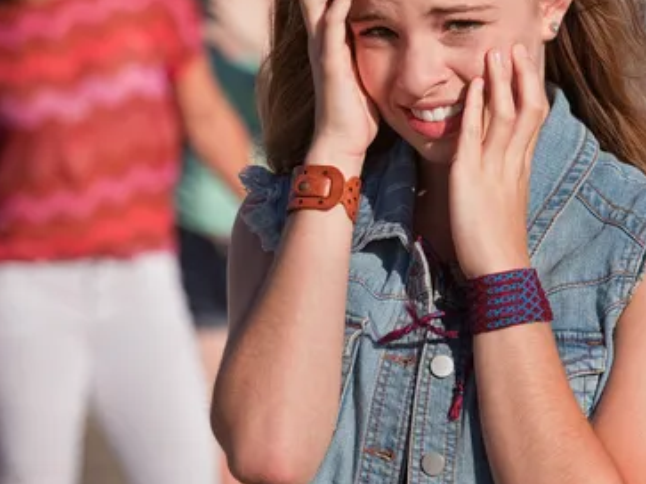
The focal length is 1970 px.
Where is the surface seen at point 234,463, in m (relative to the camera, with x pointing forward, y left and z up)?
(2.36, 0.11, -0.26)

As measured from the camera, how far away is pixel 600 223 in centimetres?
234

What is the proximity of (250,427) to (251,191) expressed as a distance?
1.24 feet

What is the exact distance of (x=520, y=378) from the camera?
218 centimetres

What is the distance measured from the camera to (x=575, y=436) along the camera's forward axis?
2161mm

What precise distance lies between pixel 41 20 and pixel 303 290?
2900mm

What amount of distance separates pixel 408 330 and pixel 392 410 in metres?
0.10

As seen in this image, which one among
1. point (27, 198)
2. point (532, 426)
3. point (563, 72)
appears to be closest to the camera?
point (532, 426)

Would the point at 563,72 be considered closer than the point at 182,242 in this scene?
Yes

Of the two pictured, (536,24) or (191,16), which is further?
(191,16)

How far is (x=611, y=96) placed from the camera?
8.30ft

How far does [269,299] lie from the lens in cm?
236

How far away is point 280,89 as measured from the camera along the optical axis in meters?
2.66

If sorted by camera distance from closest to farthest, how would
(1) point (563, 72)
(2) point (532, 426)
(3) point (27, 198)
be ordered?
(2) point (532, 426)
(1) point (563, 72)
(3) point (27, 198)

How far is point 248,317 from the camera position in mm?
2394

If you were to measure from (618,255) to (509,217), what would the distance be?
0.14 meters

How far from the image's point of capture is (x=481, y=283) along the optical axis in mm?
2231

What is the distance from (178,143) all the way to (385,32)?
2972 mm

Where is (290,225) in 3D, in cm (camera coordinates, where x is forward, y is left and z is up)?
(239, 4, 2)

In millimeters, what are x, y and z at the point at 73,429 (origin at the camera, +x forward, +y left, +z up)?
(5070, 638, -481)

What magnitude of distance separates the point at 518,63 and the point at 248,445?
550 millimetres

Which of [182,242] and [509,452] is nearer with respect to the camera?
[509,452]

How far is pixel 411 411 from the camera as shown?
2328mm
